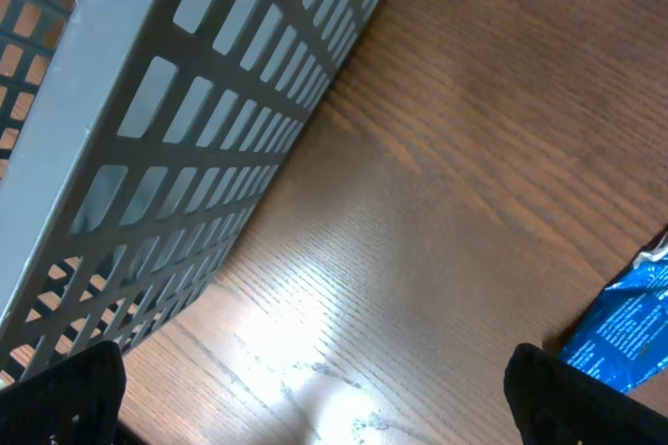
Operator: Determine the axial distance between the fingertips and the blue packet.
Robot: 14.6 centimeters
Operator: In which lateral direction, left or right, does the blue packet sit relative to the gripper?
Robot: right
